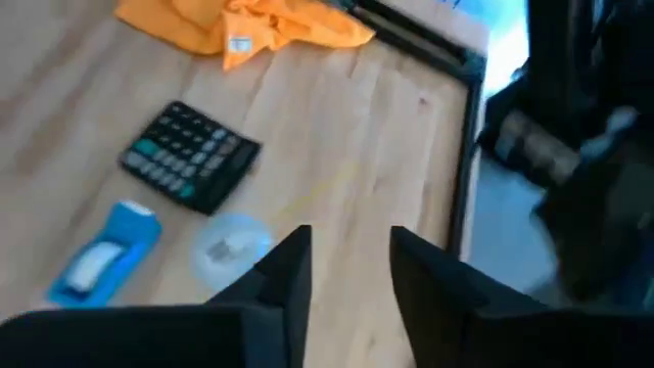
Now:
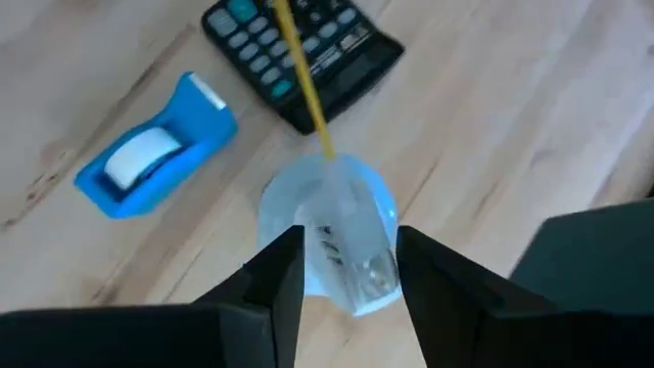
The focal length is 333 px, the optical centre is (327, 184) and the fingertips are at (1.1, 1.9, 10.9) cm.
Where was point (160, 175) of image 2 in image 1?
[111, 273]
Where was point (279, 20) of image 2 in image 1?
[173, 148]
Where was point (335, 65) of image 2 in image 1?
[220, 165]
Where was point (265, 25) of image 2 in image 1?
[164, 153]
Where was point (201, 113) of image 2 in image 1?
[133, 223]
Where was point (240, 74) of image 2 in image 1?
[155, 189]
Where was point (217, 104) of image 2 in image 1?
[144, 214]
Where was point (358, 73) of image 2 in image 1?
[236, 166]
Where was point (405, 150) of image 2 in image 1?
[284, 205]
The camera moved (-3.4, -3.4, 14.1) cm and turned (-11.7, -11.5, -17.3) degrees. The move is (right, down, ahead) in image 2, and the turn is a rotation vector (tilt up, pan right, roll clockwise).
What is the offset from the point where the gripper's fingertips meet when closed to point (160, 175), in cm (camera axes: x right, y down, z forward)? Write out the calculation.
Same point in image 1: (111, 273)
Lens distortion: small, but the point shifts too little to triangulate reliably
Depth by eye ≈ 24.1 cm
Right of the camera = (x − centre x) × depth / focal length = (160 − 327) × 24.1 / 333 = -12.1 cm
Down from the camera = (y − centre y) × depth / focal length = (175 − 184) × 24.1 / 333 = -0.7 cm
From the fingertips = (right, down, depth) − fingertips = (-12.1, -0.7, 24.1) − (1.1, 1.9, 10.9) = (-13.2, -2.6, 13.2) cm
Is that point where the fingertips would close? no
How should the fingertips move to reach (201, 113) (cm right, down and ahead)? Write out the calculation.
Same point in image 1: (133, 223)
Lens distortion: small, but the point shifts too little to triangulate reliably
Depth by eye ≈ 24.1 cm
Right of the camera = (x − centre x) × depth / focal length = (201 − 327) × 24.1 / 333 = -9.1 cm
Down from the camera = (y − centre y) × depth / focal length = (113 − 184) × 24.1 / 333 = -5.1 cm
From the fingertips = (right, down, depth) − fingertips = (-9.1, -5.1, 24.1) − (1.1, 1.9, 10.9) = (-10.2, -7.0, 13.2) cm
Is that point where the fingertips would close? no
